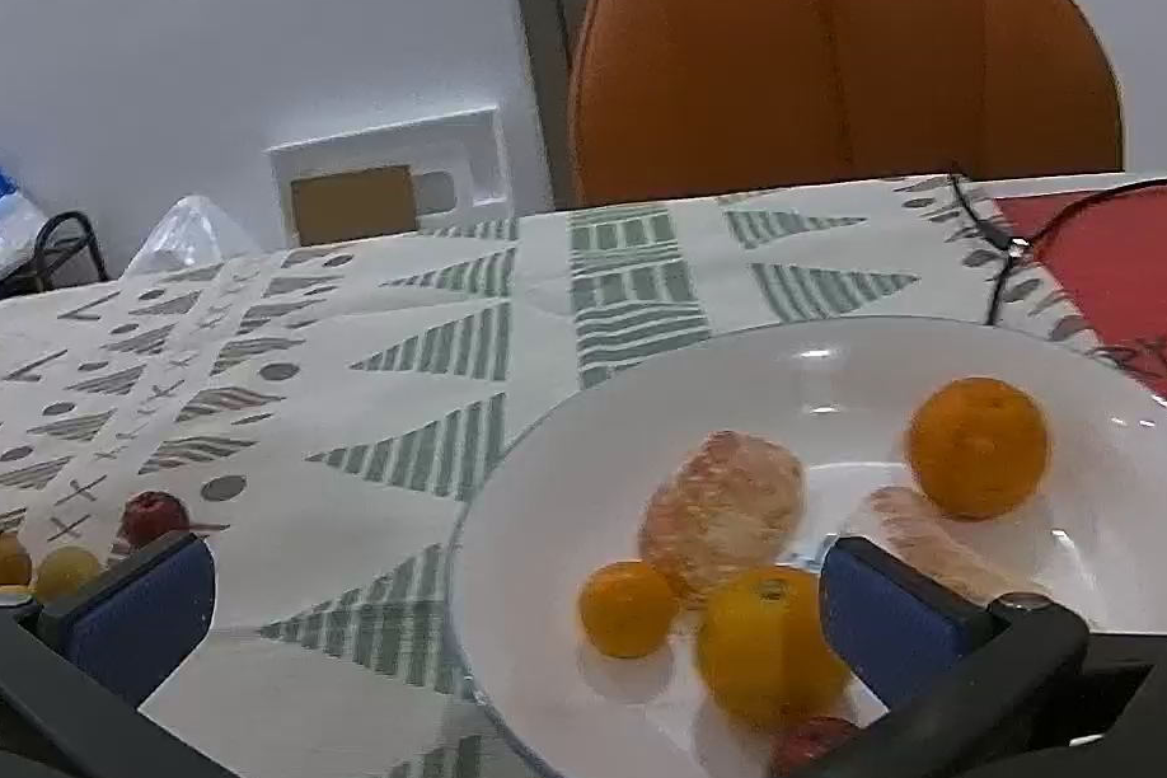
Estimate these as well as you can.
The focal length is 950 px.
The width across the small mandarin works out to 2.6 cm.
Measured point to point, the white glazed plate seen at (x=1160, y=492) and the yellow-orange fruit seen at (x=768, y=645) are 12.1 cm apart.
